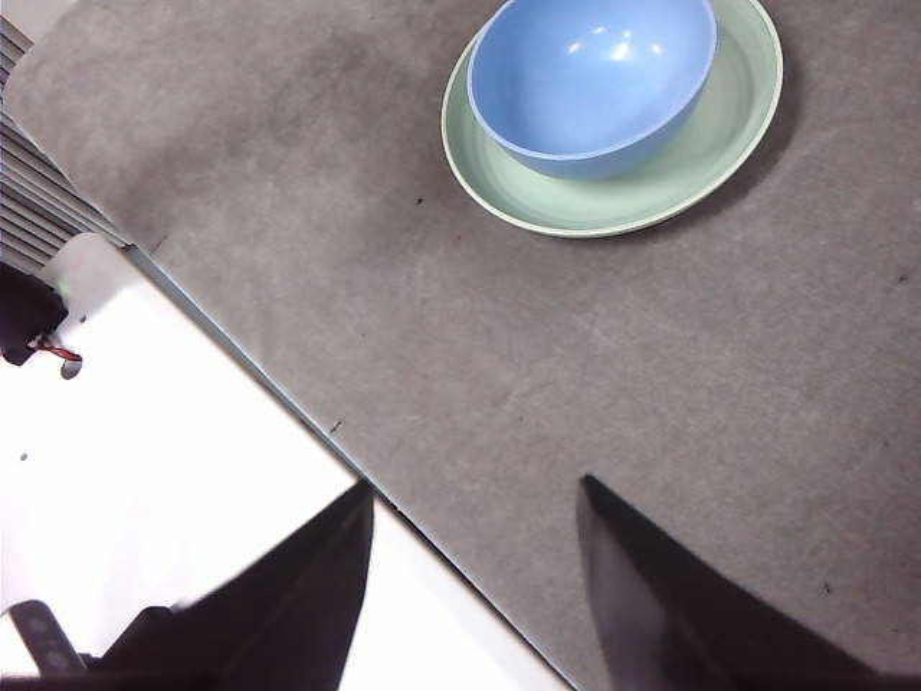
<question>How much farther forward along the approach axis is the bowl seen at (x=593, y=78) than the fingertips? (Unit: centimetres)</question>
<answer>34.0 cm</answer>
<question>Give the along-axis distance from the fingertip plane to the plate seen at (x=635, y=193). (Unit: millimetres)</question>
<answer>284 mm</answer>
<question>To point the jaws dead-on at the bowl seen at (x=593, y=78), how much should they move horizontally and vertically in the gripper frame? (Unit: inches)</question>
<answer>right 3.0 in, then up 3.1 in</answer>
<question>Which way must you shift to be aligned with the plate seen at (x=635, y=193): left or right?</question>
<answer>right</answer>
